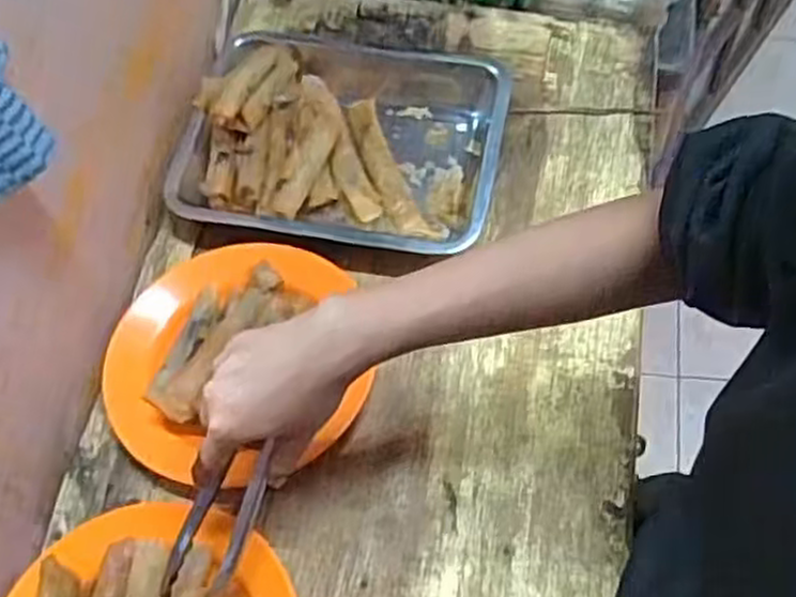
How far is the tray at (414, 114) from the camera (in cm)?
72.6
